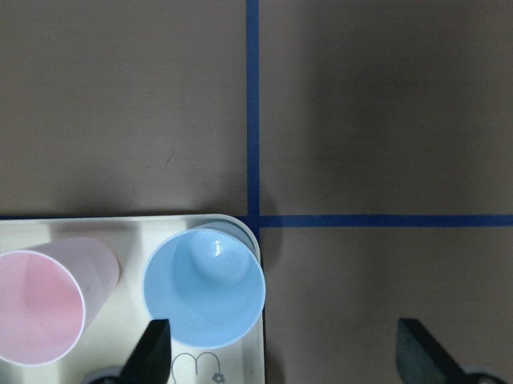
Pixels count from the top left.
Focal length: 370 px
1. Align with the round blue cup at pixel (204, 288): left or right?
left
2. what's the side-to-side gap from the fingers to the cream tray at pixel (81, 227)
Measure in centimetres.
left: 16.2 centimetres
3. What's the along-axis gap between the gripper tips and the round blue cup at pixel (204, 288) in centimetres?
~14.0 centimetres
